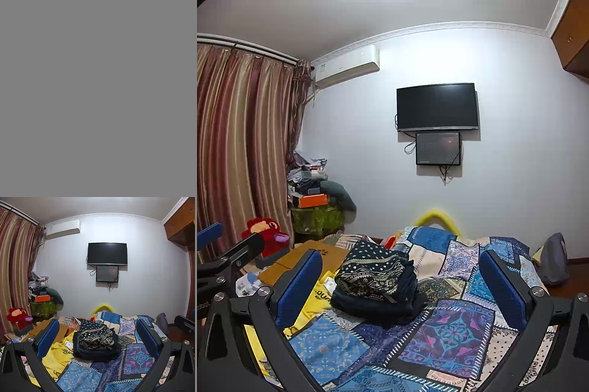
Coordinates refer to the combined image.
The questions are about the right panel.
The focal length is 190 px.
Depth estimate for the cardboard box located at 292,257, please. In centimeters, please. Approximately 87.3 centimeters.
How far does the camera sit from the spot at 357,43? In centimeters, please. Depth: 149.3 centimeters.
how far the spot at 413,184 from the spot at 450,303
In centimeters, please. Around 128.4 centimeters, point to point.
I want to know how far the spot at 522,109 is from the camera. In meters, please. I'd say 1.178 meters.
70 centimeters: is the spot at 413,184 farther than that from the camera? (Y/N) Y.
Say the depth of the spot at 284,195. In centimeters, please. That's 165.1 centimeters.
